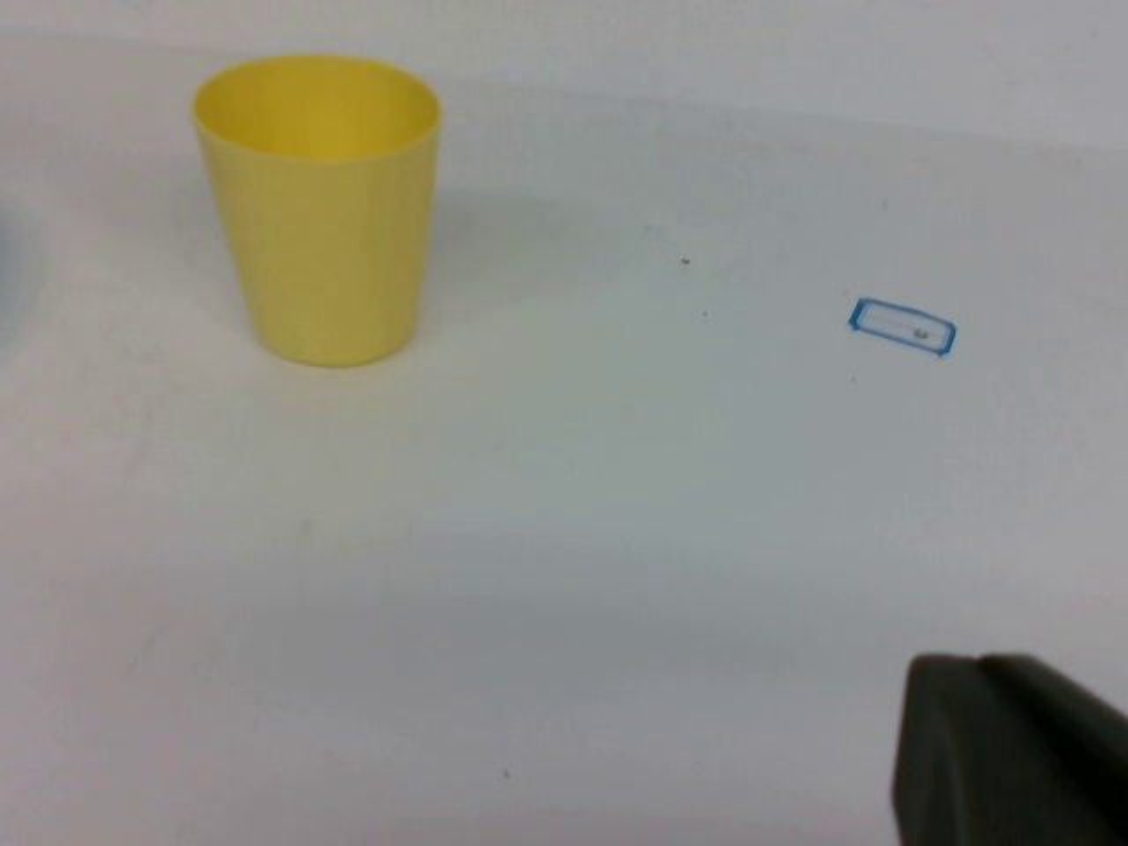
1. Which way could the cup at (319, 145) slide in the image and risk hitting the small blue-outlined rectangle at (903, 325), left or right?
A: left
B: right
B
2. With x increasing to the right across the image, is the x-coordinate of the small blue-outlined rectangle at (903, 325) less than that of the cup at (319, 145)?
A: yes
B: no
B
